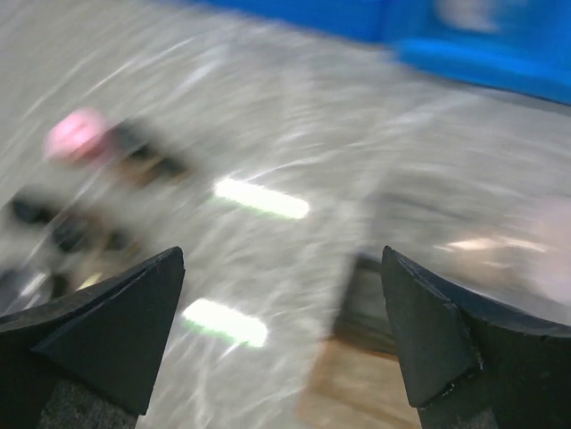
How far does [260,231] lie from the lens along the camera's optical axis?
1.339 ft

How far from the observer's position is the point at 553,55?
341 mm

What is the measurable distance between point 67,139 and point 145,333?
0.31 meters

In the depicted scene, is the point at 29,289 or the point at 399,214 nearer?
the point at 29,289

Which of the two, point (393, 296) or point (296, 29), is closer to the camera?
point (393, 296)

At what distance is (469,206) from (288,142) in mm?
214

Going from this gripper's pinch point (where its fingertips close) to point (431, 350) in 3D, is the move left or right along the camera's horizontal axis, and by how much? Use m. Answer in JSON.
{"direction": "right", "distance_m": 0.042}

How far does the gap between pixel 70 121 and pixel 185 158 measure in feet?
0.42

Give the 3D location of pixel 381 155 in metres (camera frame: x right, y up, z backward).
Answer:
(0.101, 0.064, -0.398)

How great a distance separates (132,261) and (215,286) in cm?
11.1

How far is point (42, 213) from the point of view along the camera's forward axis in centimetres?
34.1

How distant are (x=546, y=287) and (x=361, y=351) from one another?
0.655ft

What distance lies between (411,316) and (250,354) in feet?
1.05

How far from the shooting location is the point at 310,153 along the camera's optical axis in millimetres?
411

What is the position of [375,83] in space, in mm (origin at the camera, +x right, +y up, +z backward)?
(97, 151, -410)

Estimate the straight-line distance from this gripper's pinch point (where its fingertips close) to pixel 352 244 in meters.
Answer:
0.25

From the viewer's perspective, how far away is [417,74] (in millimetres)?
403

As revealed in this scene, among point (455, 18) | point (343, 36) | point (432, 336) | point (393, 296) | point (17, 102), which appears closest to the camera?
point (432, 336)

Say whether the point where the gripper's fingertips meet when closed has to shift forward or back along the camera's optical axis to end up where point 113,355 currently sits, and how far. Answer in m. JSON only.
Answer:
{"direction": "back", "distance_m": 0.055}

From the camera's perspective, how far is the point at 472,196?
37.7cm

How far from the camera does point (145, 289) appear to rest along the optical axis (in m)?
0.11

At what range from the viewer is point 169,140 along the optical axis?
44.1 cm

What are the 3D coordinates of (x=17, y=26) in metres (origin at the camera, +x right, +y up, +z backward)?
(-0.399, 0.270, -0.505)

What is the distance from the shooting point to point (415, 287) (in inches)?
4.10

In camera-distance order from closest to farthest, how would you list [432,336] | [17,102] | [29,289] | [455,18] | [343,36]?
[432,336] < [29,289] < [455,18] < [343,36] < [17,102]

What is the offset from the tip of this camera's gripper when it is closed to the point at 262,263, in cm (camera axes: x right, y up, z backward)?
(-2.9, -3.9, -25.4)

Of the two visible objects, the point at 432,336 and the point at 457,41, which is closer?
the point at 432,336
